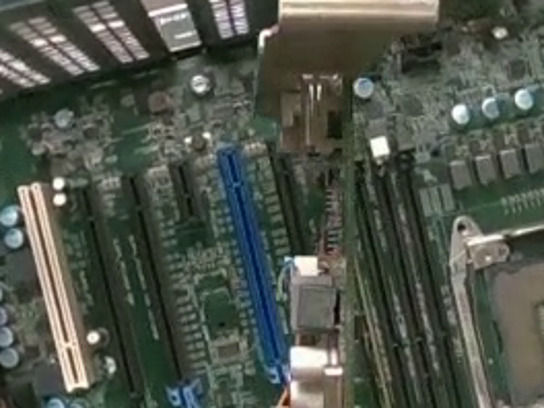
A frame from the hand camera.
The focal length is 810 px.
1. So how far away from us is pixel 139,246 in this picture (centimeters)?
Looks like 33 cm.
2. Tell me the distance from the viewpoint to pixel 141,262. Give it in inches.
Its depth is about 13 in.
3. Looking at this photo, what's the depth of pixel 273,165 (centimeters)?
Roughly 33 cm.
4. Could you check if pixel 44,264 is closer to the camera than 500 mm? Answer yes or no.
Yes
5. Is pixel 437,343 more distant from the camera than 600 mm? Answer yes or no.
No
